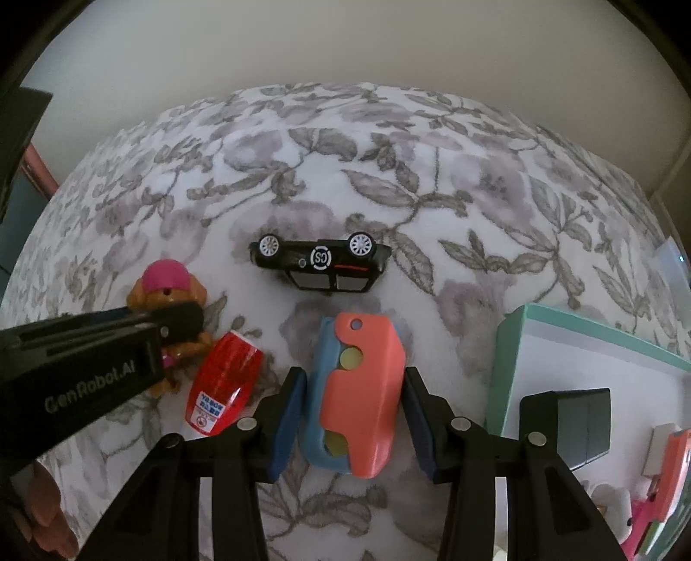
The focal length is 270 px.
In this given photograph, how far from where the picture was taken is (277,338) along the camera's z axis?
0.14 meters

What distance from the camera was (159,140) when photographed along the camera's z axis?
0.26 meters

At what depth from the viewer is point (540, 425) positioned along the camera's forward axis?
90 mm

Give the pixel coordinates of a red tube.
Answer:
[225, 384]

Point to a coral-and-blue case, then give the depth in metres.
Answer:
(359, 389), 0.103 metres

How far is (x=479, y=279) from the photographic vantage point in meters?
0.14

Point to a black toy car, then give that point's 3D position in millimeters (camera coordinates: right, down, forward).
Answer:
[320, 259], at (-14, -21, 122)

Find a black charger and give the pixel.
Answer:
(583,414)

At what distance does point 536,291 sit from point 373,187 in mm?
132

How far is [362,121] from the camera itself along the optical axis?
218 millimetres

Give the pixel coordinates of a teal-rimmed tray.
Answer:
(562,328)

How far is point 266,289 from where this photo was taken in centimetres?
14.8

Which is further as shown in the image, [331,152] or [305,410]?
[331,152]

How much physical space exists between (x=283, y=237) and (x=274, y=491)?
0.15m

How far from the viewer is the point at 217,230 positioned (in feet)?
0.56

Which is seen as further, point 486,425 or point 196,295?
point 196,295

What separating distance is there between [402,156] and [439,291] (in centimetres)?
11.5

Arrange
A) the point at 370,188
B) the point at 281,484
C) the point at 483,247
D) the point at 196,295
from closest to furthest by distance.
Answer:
the point at 281,484 < the point at 196,295 < the point at 483,247 < the point at 370,188

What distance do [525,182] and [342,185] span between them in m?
0.15

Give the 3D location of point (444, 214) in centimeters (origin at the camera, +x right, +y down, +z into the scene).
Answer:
(6.3, -6.1, 16.4)

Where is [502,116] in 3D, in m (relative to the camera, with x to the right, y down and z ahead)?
(0.194, -0.239, 0.234)

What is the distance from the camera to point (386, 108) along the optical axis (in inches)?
9.08
